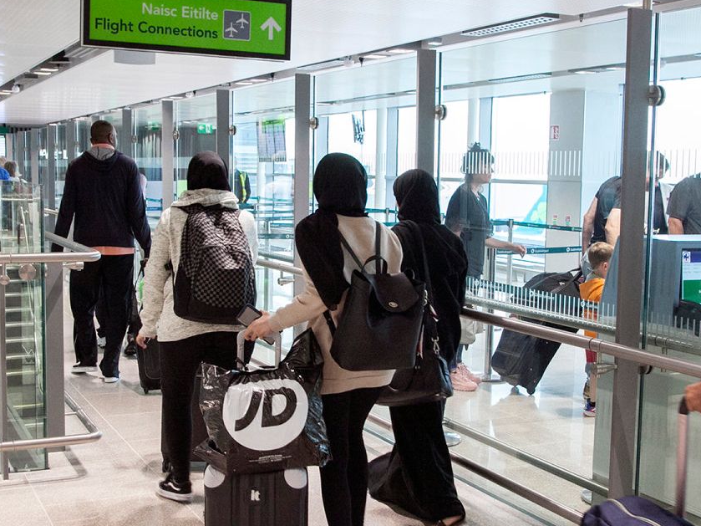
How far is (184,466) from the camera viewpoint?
429 cm

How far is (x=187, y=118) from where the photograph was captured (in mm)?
11919

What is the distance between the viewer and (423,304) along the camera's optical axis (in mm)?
3220

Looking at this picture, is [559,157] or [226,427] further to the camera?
[559,157]

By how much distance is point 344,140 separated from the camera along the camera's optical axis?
7.22m

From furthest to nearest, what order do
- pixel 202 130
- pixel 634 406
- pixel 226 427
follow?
pixel 202 130 → pixel 634 406 → pixel 226 427

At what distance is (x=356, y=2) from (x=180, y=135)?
21.2 feet

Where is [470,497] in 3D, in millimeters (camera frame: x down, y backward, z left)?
(1051, -4432, -540)

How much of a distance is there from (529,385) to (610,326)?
68 centimetres

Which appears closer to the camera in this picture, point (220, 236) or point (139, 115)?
point (220, 236)

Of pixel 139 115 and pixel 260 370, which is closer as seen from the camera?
pixel 260 370

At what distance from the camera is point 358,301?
3.03 meters

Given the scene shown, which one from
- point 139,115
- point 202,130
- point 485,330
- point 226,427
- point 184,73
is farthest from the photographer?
point 139,115

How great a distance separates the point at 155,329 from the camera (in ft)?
13.6

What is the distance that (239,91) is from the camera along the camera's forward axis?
30.6 ft

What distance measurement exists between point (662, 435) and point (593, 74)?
1.37 metres

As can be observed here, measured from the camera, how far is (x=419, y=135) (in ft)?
16.9

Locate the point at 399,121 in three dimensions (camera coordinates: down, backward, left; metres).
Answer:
(-0.86, -6.04, -0.30)

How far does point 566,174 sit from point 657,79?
67cm

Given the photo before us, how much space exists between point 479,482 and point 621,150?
5.78ft

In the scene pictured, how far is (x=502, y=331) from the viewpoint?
4.51 m

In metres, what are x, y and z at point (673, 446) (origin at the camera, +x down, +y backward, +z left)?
(0.68, -3.66, -1.20)

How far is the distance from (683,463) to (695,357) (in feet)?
3.99
